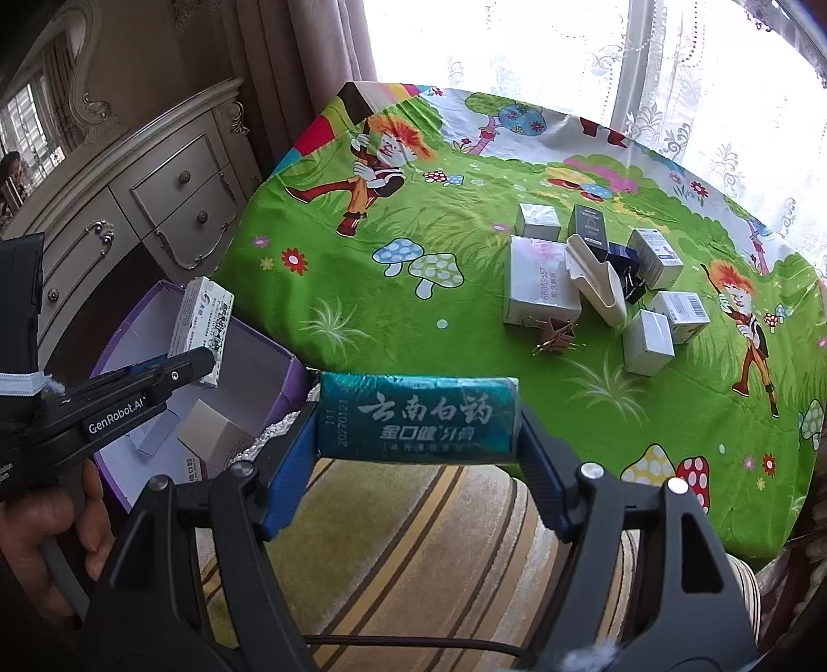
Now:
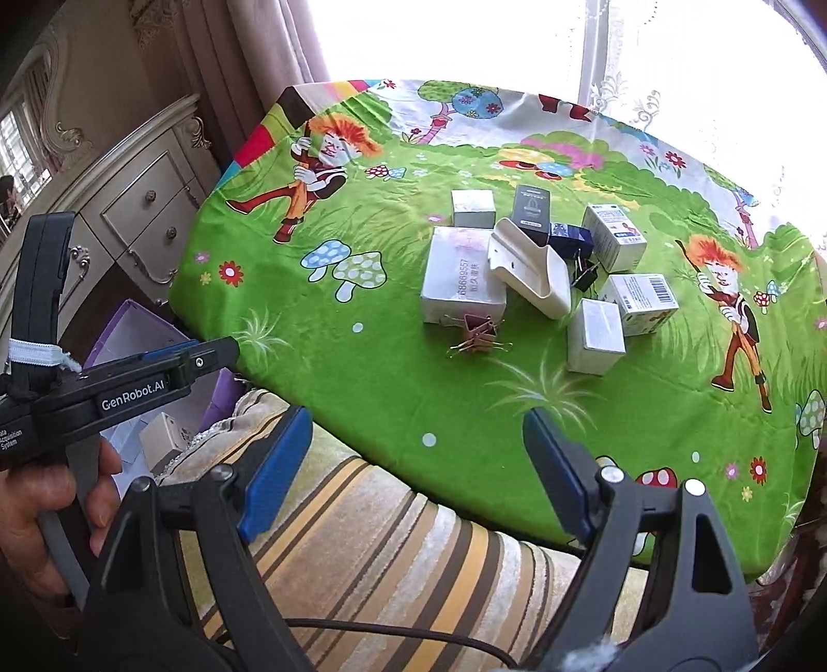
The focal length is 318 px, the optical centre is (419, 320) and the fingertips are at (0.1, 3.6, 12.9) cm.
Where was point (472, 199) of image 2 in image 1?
[540, 214]
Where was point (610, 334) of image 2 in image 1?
[662, 341]
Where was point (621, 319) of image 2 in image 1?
[670, 328]
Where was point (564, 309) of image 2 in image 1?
[622, 318]
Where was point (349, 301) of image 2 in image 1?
[429, 298]
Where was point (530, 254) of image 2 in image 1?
[592, 268]
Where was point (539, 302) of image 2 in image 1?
[605, 310]
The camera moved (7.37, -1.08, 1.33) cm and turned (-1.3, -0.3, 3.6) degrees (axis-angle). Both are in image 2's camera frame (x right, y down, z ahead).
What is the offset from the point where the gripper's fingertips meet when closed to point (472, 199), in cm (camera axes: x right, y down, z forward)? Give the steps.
Match in image 1: (540, 214)
Lens distortion: too large to triangulate
Depth by eye ~ 30.7 cm
Right of the camera ~ 5.4 cm
Down from the camera ~ -12.4 cm
From the fingertips = (right, down, depth) - fingertips = (5.4, -12.4, 30.7) - (0.1, 3.6, 12.9) = (5.3, -16.0, 17.8) cm
Between the fingers? no
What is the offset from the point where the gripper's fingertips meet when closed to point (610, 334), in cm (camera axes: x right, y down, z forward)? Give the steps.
Match in image 1: (662, 341)
Lens distortion: too large to triangulate
Depth by eye ~ 20.0 cm
Right of the camera ~ 13.9 cm
Down from the camera ~ 1.0 cm
From the fingertips = (right, down, depth) - fingertips = (13.9, 1.0, 20.0) - (0.1, 3.6, 12.9) = (13.8, -2.6, 7.1) cm
Between the fingers? no
